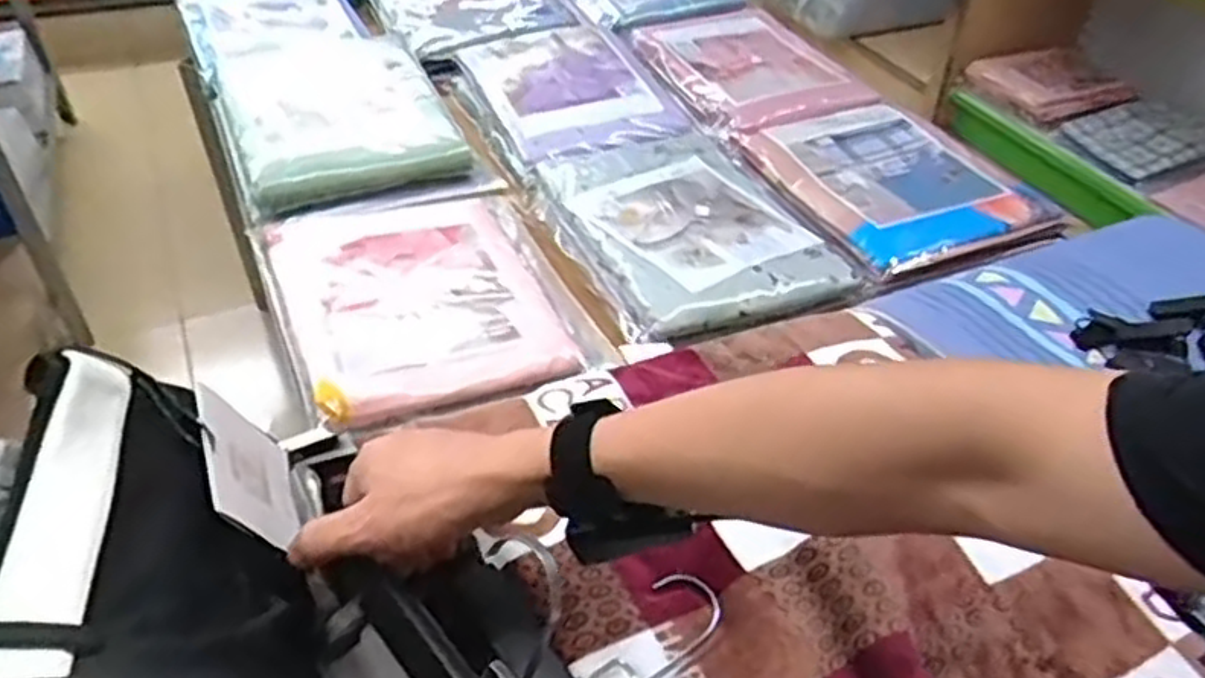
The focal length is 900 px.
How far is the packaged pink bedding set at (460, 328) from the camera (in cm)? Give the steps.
Edge pixels: (287, 348), (559, 278)
True size ≈ 31.5 cm
Apparent size = √((559 - 287)² + (348 - 278)²) = 281 px
Depth = focal length × true size / apparent size = 900 × 31.5 / 281 = 100.9 cm
